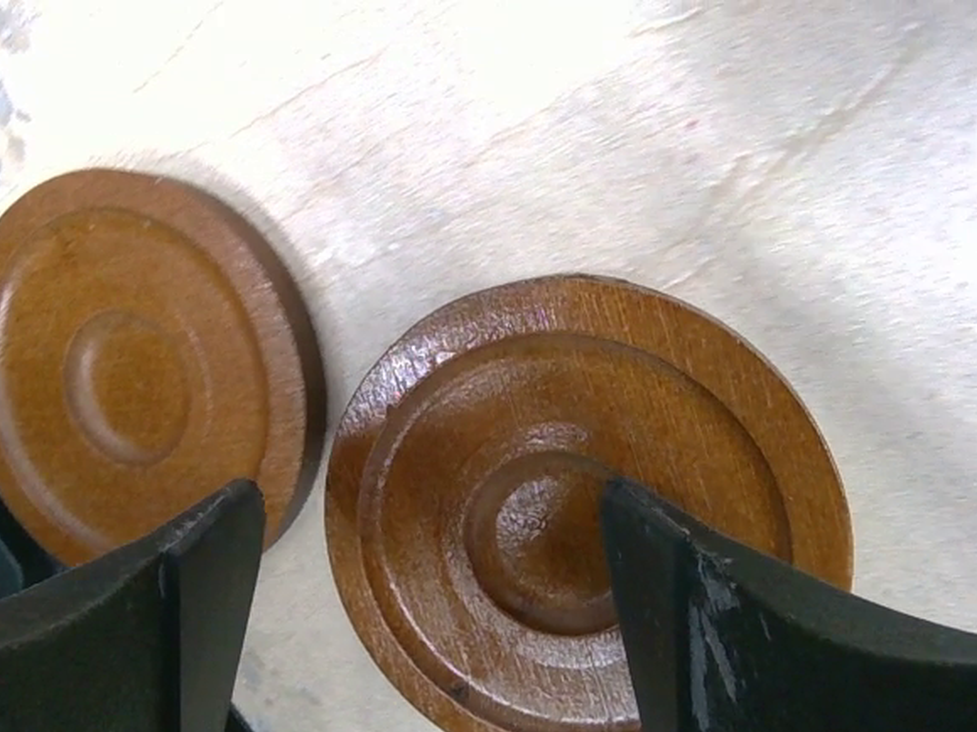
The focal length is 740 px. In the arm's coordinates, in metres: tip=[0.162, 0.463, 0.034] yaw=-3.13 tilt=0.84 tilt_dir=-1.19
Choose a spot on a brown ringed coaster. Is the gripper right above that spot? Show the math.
Brown ringed coaster: at (562, 383)
Spot straight below the gripper: (449, 482)
Error right in the image ~ 0.024 m
Error up in the image ~ 0.022 m
Image right, in the arm's axes = (cos(yaw), sin(yaw)) = (cos(-3.13), sin(-3.13)) = (-1.000, -0.012)
Image up, in the arm's axes = (-sin(yaw), cos(yaw)) = (0.012, -1.000)
Move = error right * image right + error up * image up = 0.024 * (-1.000, -0.012) + 0.022 * (0.012, -1.000) = (-0.024, -0.022) m
New position = tip + move = (0.162, 0.463) + (-0.024, -0.022) = (0.138, 0.441) m
Length of the move = sqrt((-0.024)**2 + (-0.022)**2) = 0.033 m
Lined up (within 0.02 m)? 0.033 >= 0.02, so no
